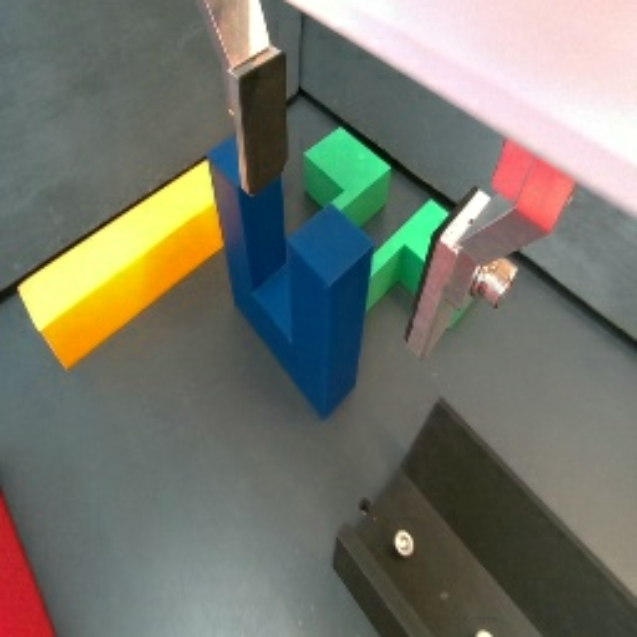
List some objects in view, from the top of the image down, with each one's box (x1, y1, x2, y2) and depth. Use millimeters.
- green block: [304, 129, 391, 226]; 320 mm
- blue U-shaped block: [209, 139, 373, 418]; 193 mm
- red object: [493, 139, 575, 234]; 83 mm
- yellow block: [20, 162, 221, 368]; 254 mm
- green block: [368, 202, 448, 309]; 292 mm
- black metal bracket: [333, 401, 637, 637]; 210 mm

